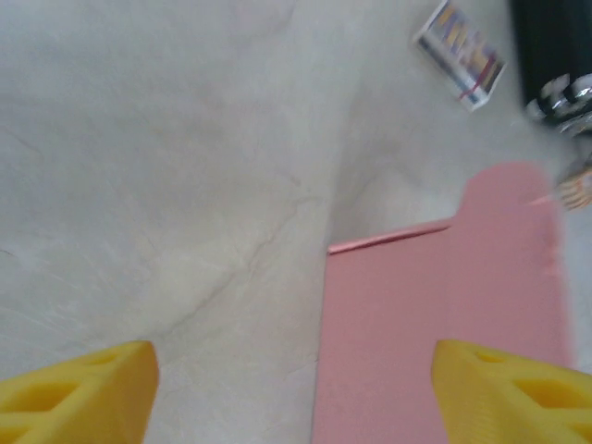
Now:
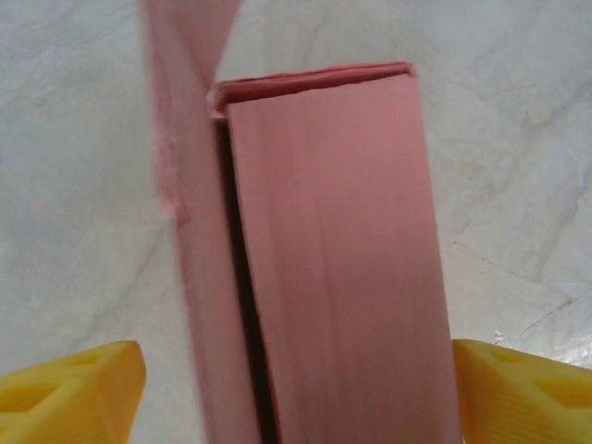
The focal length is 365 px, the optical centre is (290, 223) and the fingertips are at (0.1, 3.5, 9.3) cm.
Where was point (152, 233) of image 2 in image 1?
[223, 274]
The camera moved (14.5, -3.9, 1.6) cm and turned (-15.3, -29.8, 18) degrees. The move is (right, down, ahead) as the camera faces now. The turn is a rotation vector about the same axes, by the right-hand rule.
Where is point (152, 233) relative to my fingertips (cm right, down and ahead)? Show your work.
Same point in image 1: (223, 274)
Lens distortion: small
Corrected for the turn = (223, 274) rotated by (15.3, 29.8, -18) degrees = (421, 163)
Disparity in x = 421 - 152 = 269 px
Pixels from centre = 421 - 290 = 131 px
Depth = (focal length × move right - pixels from centre × move ahead) / disparity = (365 × 14.5 - 131 × 1.6) / 269 = (5292.5 - 209.6) / 269 = 5082.9 / 269 = 18.9 cm
Right of the camera = (x - centre x) × depth / focal length = (152 - 290) × 18.9 / 365 = -7.1 cm
Down from the camera = (y - centre y) × depth / focal length = (233 - 223) × 18.9 / 365 = 0.5 cm
From the fingertips = (right, down, depth) - fingertips = (-7.1, 0.5, 18.9) - (0.1, 3.5, 9.3) = (-7.2, -3.0, 9.6) cm
Is that point where the fingertips would close? no
